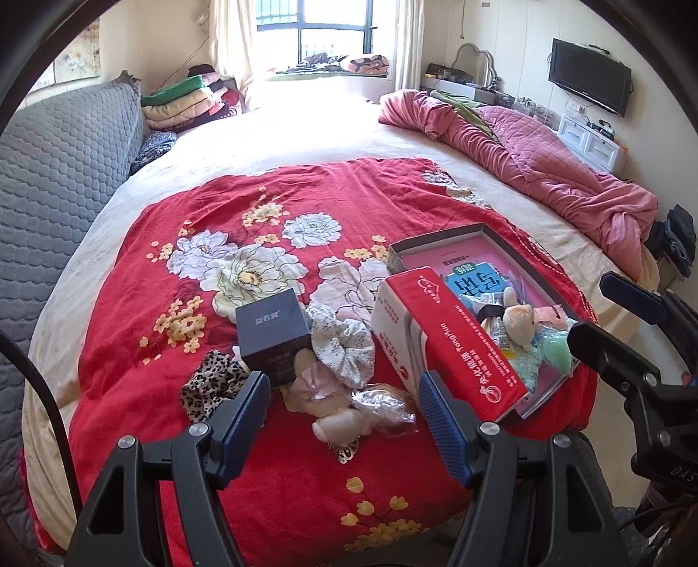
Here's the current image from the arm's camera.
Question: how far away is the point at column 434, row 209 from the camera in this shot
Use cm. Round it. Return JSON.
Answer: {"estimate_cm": 51}

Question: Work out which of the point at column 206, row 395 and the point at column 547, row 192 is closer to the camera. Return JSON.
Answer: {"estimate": "point at column 206, row 395"}

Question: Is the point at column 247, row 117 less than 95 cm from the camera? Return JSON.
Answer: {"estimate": false}

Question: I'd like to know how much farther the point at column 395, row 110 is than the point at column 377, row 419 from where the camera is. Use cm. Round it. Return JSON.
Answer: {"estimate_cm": 70}

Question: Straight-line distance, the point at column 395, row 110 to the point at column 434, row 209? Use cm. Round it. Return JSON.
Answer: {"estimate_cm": 78}

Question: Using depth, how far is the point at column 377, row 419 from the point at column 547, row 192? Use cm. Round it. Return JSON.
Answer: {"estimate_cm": 81}

